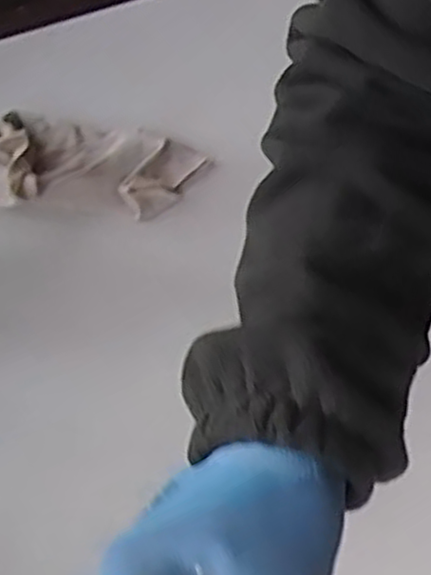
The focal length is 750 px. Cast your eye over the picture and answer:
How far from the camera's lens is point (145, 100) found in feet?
3.309

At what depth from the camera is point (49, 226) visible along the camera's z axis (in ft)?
2.076

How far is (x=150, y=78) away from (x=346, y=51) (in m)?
0.679

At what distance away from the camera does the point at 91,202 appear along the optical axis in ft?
2.113

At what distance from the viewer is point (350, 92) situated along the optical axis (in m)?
0.339

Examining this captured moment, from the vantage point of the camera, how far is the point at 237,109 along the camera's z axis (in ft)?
3.558

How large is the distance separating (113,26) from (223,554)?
75.9 cm

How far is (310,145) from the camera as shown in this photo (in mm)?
338

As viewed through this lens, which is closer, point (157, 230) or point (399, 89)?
point (399, 89)

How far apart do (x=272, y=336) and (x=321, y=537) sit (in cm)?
7.4

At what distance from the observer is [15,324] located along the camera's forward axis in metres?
0.619

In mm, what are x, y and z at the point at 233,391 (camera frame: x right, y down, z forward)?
(7, 39, 279)

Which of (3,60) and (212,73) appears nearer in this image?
(3,60)

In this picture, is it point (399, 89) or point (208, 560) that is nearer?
point (208, 560)

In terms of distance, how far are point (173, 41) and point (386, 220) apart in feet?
2.287

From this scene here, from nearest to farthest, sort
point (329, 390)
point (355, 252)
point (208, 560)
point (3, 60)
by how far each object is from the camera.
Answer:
point (208, 560) < point (329, 390) < point (355, 252) < point (3, 60)

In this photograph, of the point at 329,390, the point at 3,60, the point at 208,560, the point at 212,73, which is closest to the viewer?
the point at 208,560

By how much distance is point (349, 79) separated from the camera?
34.0cm

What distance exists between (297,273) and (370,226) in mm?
41

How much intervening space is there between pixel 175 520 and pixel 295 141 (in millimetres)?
182

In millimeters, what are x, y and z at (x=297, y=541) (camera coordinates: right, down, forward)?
(27, 83, 240)

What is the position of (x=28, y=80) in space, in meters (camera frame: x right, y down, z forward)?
(-0.213, -0.237, 0.886)

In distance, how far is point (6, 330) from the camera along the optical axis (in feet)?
2.023
